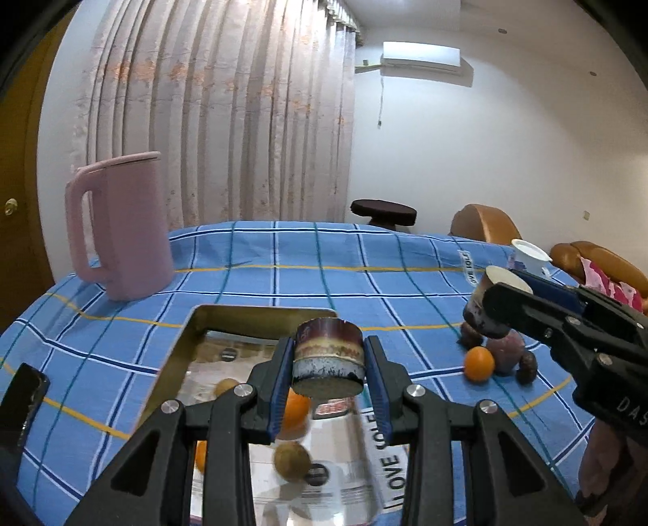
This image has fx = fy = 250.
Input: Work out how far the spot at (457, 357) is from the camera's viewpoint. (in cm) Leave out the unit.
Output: 25.4
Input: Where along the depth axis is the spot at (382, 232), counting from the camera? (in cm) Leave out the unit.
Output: 46.8
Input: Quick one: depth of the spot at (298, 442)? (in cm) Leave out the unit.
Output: 15.9
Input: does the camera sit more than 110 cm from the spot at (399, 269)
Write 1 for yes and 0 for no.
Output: 0
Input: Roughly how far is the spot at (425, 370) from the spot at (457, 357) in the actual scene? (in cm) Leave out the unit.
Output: 5.3
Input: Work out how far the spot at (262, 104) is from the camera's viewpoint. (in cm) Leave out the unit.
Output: 111.8
